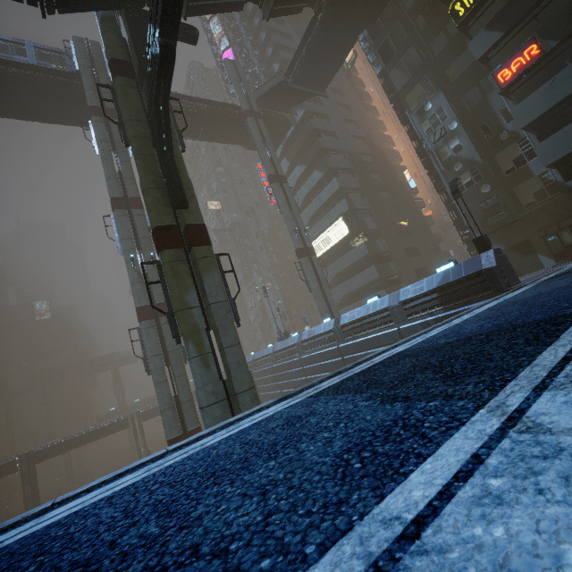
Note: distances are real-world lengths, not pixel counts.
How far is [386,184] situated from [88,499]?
43940 mm

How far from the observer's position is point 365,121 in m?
44.2

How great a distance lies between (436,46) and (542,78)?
430 inches

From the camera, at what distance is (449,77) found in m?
24.3

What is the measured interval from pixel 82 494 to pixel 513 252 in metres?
28.7

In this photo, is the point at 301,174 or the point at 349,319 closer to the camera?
the point at 349,319

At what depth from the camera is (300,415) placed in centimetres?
327

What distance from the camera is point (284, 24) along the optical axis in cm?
4369

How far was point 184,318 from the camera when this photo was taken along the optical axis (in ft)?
35.1

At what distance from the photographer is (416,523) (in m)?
1.02

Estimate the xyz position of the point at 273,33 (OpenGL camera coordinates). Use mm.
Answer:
(-1763, 36885, -41781)

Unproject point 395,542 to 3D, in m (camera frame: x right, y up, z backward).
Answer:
(0.37, -0.87, -0.97)

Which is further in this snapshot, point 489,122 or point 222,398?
point 489,122

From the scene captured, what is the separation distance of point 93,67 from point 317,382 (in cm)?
3391

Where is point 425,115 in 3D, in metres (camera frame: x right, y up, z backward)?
(12.17, 14.82, -24.89)

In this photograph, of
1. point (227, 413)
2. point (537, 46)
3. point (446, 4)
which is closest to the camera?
point (227, 413)

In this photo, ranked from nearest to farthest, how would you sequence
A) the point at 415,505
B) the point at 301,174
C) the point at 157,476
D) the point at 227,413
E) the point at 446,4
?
the point at 415,505, the point at 157,476, the point at 227,413, the point at 446,4, the point at 301,174

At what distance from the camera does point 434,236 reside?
1635 inches

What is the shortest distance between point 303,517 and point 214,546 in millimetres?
435

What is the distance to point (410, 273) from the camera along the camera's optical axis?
35.6 meters

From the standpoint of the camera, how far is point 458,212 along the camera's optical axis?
2344 centimetres

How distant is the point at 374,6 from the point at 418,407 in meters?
35.0

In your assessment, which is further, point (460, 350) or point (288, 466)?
point (460, 350)
